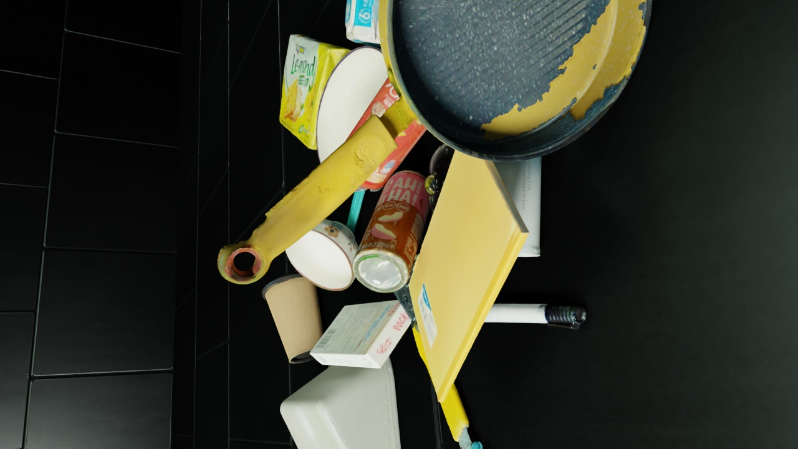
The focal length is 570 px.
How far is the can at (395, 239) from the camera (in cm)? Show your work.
Opposite edges: (414, 171), (374, 291)
Real size parallel to the image plane ≈ 13.4 cm
Size in the image = √((414 - 374)² + (291 - 171)²) = 126 px
Depth = focal length · real size / size in the image = 570 · 13.4 / 126 = 60.6 cm
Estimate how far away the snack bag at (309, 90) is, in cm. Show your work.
Opposite edges: (340, 47), (306, 147)
Real size parallel to the image plane ≈ 17.3 cm
Size in the image = √((340 - 306)² + (147 - 47)²) = 106 px
Depth = focal length · real size / size in the image = 570 · 17.3 / 106 = 93.0 cm
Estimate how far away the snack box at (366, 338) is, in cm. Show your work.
Opposite edges: (310, 354), (410, 319)
Real size parallel to the image plane ≈ 13.2 cm
Size in the image = √((410 - 310)² + (354 - 319)²) = 106 px
Depth = focal length · real size / size in the image = 570 · 13.2 / 106 = 71.0 cm
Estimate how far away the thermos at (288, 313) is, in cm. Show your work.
Opposite edges: (279, 278), (311, 359)
Real size parallel to the image plane ≈ 14.2 cm
Size in the image = √((311 - 279)² + (359 - 278)²) = 87 px
Depth = focal length · real size / size in the image = 570 · 14.2 / 87 = 93.0 cm
